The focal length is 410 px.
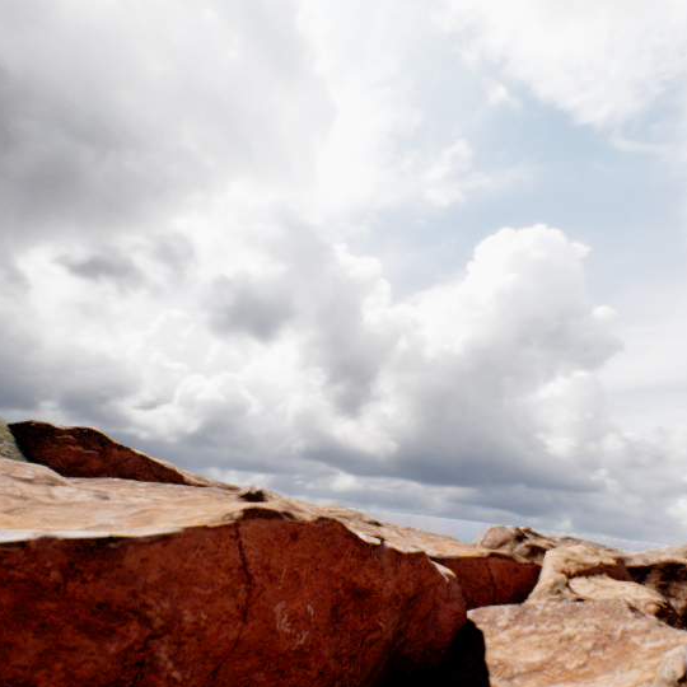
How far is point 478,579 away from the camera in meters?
35.4

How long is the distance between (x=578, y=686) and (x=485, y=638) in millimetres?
6611

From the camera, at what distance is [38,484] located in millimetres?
19174

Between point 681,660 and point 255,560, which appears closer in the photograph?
point 255,560

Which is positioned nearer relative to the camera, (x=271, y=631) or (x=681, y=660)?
(x=271, y=631)

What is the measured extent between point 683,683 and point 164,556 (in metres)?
17.7

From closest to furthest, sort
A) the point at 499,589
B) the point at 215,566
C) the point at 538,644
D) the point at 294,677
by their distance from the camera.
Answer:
the point at 215,566, the point at 294,677, the point at 538,644, the point at 499,589

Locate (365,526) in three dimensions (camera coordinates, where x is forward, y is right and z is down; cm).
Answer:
(4806, 254, 2232)

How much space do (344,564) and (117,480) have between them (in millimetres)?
32689

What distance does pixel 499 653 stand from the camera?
71.1 feet

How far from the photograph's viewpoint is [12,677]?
9.37m

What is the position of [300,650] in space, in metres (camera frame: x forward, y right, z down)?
(14.01, -1.57, 11.20)

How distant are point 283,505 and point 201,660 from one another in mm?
5592

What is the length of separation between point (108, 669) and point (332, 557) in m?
8.31

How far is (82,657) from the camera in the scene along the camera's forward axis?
32.1ft

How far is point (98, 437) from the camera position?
171 feet

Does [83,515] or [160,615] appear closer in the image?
[160,615]

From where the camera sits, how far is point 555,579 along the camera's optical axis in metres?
33.4

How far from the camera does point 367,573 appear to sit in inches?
686

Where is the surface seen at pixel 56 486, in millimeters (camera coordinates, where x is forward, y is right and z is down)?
(19867, -14966, 7561)

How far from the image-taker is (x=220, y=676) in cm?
1202

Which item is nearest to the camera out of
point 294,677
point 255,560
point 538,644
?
point 255,560

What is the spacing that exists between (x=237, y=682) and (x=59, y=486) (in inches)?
557
